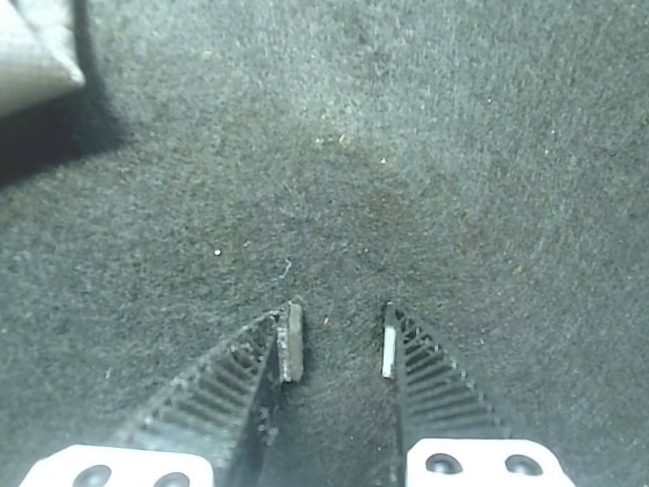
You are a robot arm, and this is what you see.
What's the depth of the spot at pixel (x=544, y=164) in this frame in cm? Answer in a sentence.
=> It's about 14.8 cm away.
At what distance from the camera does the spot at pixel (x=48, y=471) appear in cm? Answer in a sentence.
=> It's 8.0 cm away.
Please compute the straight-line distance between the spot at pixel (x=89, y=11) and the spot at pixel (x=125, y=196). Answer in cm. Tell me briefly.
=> approx 5.0 cm
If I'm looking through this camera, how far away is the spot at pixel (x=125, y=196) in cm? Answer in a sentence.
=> That's 13.4 cm.
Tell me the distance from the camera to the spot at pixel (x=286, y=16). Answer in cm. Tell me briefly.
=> 13.5 cm from the camera.
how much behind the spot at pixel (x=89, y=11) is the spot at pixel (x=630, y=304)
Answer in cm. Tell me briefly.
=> Close to 2.7 cm.
